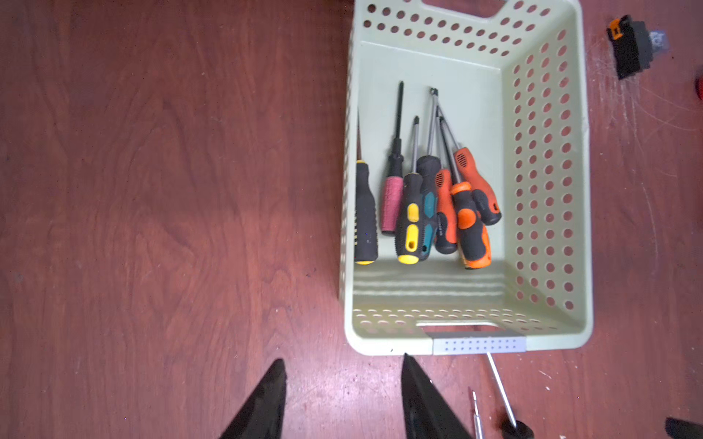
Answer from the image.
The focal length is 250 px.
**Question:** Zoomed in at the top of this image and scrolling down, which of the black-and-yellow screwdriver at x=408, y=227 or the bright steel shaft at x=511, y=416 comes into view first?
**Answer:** The black-and-yellow screwdriver.

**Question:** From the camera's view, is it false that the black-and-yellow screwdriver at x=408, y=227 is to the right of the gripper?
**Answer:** No.

